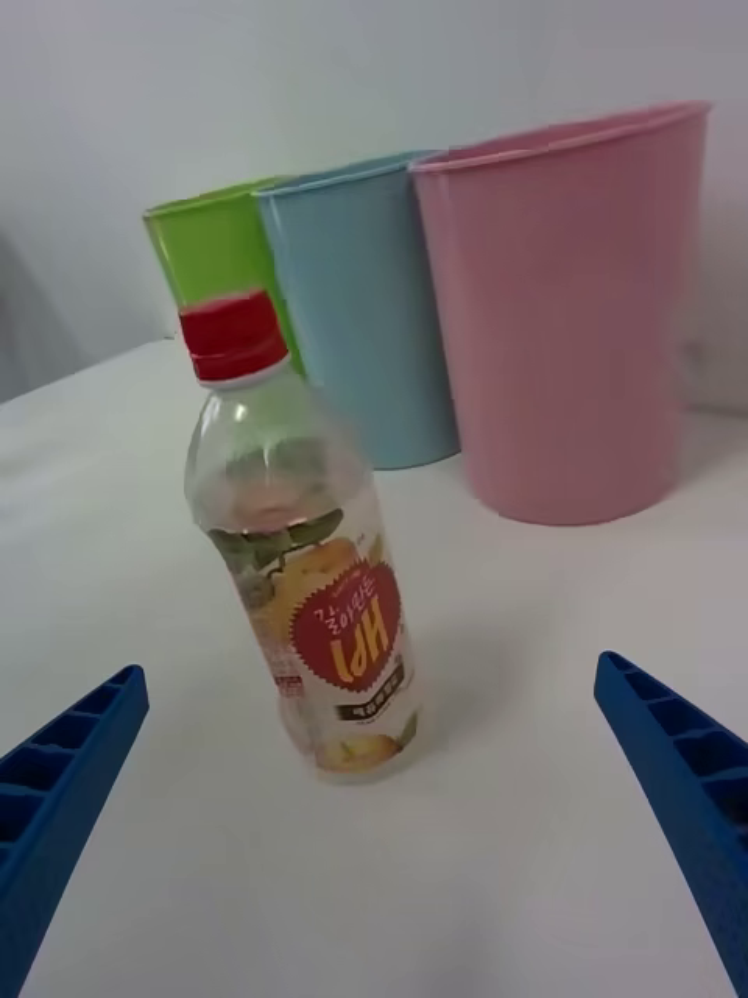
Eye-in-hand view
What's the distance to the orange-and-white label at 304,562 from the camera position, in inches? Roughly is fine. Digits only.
8
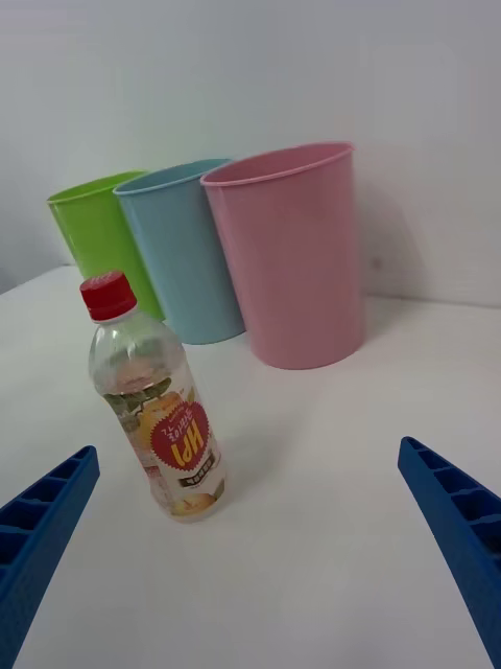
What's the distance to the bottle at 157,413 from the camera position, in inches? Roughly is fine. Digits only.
11
